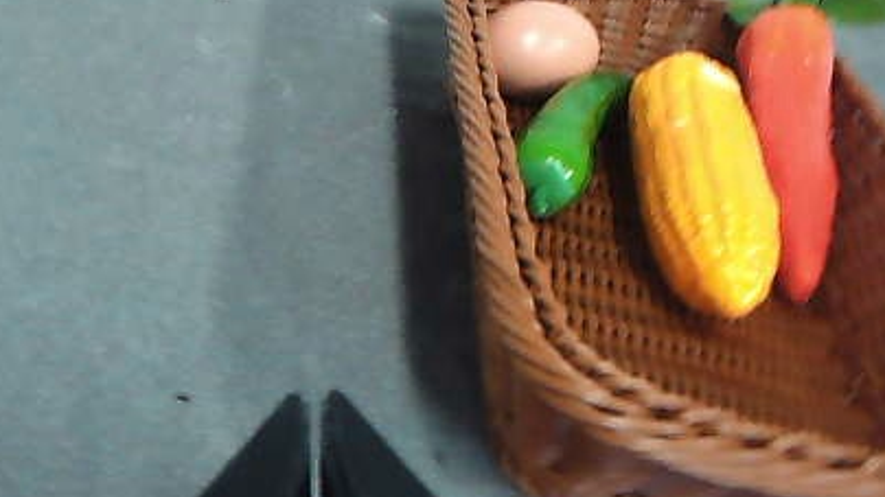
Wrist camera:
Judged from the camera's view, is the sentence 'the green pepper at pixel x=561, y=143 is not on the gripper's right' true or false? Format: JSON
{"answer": "false"}

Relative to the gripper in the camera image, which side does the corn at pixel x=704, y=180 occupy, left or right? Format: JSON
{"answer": "right"}

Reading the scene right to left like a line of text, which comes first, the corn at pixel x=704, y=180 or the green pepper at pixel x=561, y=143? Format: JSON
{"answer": "the corn"}

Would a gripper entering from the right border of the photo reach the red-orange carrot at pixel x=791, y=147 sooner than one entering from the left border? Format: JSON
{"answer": "yes"}

